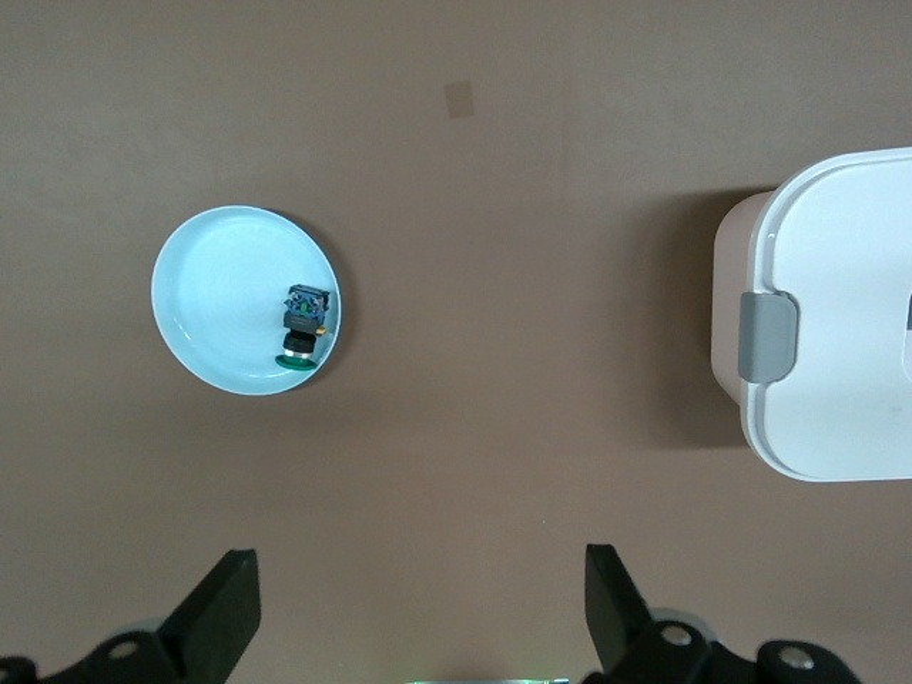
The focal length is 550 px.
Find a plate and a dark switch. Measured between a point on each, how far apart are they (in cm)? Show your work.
Plate: pixel (214, 284), depth: about 54.9 cm
Dark switch: pixel (304, 324), depth: about 51.9 cm
Gap in the image plane: about 10.7 cm
Depth gap = 54.9 - 51.9 = 3.0 cm
Total distance = sqrt(gap in the image plane^2 + depth gap^2) = sqrt(10.7^2 + 3.0^2) = 11.1 cm
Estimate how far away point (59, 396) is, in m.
0.59
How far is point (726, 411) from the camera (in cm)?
55.5
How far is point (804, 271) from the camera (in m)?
0.37
